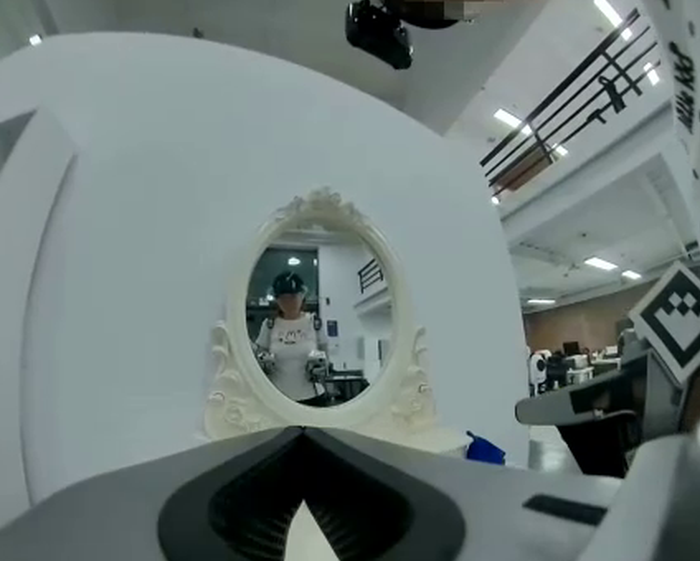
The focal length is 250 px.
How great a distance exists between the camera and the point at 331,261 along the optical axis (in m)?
0.78

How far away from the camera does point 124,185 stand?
624mm

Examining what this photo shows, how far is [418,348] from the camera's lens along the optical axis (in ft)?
2.45

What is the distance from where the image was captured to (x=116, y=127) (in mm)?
671

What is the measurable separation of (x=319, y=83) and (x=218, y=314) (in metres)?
1.21

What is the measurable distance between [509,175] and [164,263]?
5.07 meters

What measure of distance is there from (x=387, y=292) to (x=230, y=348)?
504 mm

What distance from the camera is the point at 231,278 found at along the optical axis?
24.72 inches

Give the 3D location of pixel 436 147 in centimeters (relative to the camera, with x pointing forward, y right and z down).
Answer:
(120.9, 45.1, -67.2)

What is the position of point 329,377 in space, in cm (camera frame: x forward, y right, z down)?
(66.3, -5.3, 27.0)

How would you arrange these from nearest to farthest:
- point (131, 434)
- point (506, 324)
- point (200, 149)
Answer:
point (131, 434) < point (200, 149) < point (506, 324)

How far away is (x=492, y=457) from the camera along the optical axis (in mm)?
533

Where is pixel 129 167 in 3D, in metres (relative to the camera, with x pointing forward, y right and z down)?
(0.648, -0.757, -0.434)

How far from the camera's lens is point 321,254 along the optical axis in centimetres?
77.2

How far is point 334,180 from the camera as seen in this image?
87.8cm

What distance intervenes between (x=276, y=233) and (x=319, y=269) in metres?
0.17

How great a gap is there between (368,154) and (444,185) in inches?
14.77

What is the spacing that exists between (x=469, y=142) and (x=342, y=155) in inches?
238.81

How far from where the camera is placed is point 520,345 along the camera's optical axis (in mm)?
986

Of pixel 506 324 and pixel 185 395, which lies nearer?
pixel 185 395

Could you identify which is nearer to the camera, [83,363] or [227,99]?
[83,363]

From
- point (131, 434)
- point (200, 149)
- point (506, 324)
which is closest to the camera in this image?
point (131, 434)

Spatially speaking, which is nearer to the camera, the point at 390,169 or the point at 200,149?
the point at 200,149
